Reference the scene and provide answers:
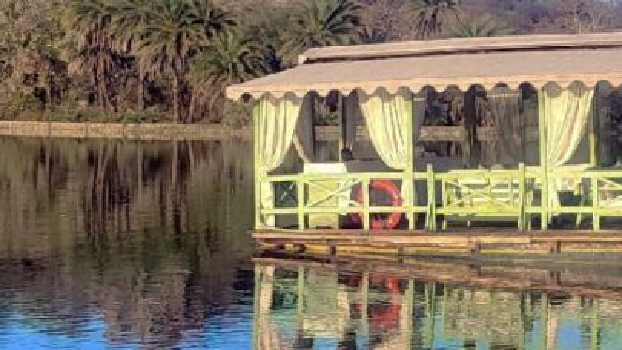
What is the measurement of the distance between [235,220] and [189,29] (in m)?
37.6

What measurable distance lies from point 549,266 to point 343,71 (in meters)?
4.33

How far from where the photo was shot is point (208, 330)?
526 inches

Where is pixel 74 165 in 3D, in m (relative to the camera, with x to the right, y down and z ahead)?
(-6.85, -0.30, 38.45)

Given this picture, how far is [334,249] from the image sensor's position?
1850cm

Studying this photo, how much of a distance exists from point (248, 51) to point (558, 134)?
41.6 meters

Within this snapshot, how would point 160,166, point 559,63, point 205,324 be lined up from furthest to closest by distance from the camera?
point 160,166
point 559,63
point 205,324

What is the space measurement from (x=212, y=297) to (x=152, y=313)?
136 cm

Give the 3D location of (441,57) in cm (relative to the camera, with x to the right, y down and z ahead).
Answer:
(194, -174, 1938)

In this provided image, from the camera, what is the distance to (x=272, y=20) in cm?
6122

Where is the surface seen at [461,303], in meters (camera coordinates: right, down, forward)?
(1.70, 1.45, 14.78)

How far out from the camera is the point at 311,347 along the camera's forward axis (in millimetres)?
12563

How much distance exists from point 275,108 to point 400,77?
2.24 m

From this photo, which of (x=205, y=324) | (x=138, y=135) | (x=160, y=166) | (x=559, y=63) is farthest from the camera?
(x=138, y=135)

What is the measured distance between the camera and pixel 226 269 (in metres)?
17.6

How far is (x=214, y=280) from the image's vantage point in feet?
54.8

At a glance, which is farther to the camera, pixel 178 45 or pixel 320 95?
pixel 178 45

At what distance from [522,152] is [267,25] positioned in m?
41.8

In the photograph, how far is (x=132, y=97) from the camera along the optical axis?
65866 mm

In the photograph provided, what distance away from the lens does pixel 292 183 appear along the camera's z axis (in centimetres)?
1975

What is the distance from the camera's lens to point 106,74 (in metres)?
65.2

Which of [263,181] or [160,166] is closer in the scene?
[263,181]

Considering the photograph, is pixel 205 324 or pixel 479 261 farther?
pixel 479 261
